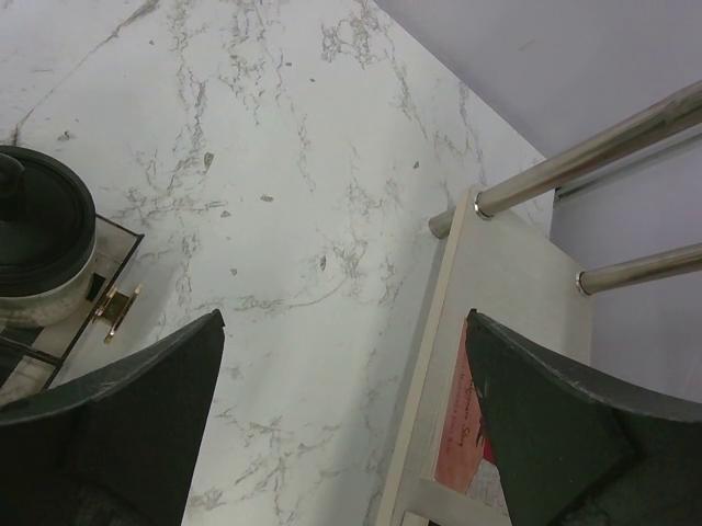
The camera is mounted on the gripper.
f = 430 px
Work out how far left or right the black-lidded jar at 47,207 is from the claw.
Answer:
5.0 in to the left.
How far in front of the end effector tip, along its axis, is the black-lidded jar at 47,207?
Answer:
2.2 in.
